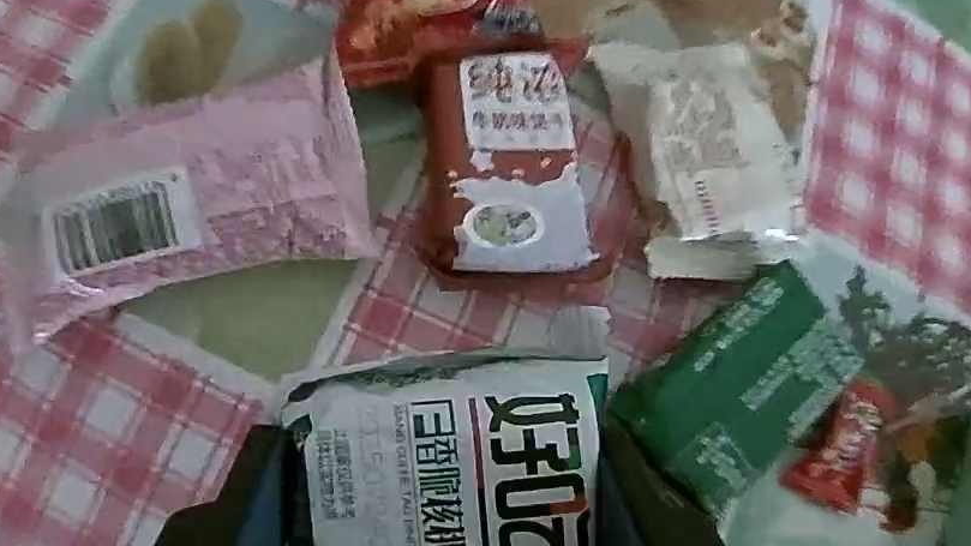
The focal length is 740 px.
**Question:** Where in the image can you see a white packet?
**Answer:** column 712, row 154

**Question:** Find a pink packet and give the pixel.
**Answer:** column 196, row 202

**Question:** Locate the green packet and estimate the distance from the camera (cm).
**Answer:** column 748, row 394, 18.4 centimeters

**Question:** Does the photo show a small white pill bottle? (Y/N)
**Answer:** N

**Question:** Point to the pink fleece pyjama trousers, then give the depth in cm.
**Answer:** Not in frame

